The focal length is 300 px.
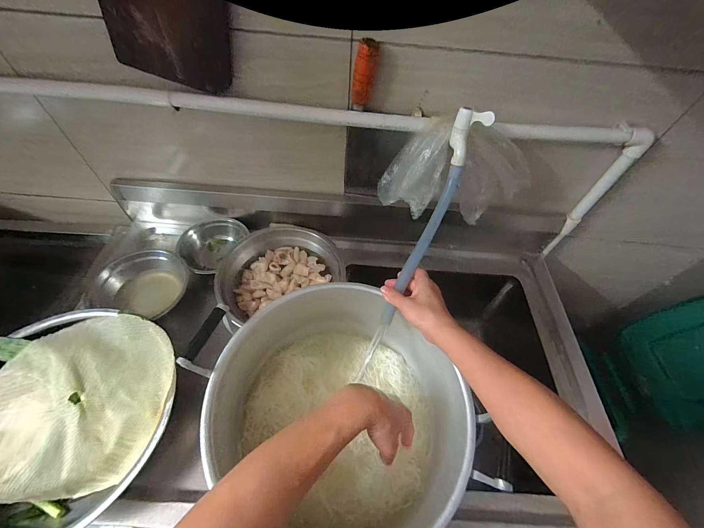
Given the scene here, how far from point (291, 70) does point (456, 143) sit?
1.050 ft

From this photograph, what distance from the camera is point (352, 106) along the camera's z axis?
0.54m

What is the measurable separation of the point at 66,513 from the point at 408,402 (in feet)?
1.83

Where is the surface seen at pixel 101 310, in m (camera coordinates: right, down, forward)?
(-0.461, 0.086, 0.545)

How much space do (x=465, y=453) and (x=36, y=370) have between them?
26.47 inches

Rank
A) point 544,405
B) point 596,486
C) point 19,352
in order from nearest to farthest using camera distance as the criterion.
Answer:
point 596,486 → point 544,405 → point 19,352

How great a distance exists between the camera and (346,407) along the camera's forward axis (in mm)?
340

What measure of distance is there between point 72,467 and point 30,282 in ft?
3.18

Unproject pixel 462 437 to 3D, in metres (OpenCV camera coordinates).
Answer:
(0.144, 0.225, 0.385)

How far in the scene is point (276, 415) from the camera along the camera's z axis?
1.568ft

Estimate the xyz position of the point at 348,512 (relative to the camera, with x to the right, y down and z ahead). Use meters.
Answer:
(-0.004, 0.349, 0.415)

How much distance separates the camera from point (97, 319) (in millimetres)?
544

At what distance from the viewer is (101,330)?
0.53 metres

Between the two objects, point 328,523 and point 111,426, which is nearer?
point 328,523

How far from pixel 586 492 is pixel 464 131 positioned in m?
0.47

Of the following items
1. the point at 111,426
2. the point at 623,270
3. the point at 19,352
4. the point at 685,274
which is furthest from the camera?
the point at 623,270

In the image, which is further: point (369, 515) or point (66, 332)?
point (66, 332)

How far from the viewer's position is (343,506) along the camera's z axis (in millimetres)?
419

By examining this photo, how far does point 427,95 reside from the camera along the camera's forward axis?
542 millimetres

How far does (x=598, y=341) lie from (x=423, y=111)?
1.06 m

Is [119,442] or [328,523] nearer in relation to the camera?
[328,523]

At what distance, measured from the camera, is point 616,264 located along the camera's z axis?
3.496 feet

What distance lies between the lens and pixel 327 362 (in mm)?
551
